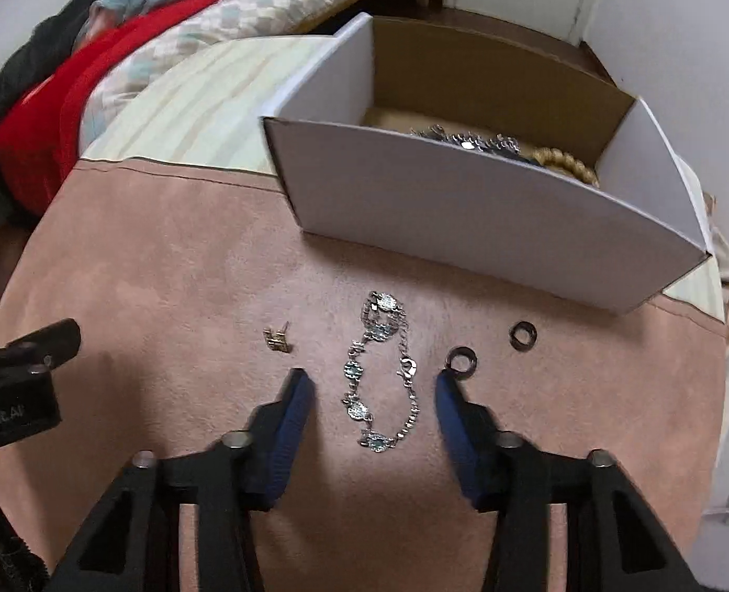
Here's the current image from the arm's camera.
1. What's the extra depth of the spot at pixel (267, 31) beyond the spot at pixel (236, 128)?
164 mm
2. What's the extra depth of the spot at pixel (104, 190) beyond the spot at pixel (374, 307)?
41 mm
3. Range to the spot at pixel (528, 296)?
141 mm
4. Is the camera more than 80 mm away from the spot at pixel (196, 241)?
yep
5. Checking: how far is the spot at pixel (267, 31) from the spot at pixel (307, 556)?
596 mm
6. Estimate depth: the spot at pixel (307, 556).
99 mm
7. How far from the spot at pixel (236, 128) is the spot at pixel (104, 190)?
120 mm
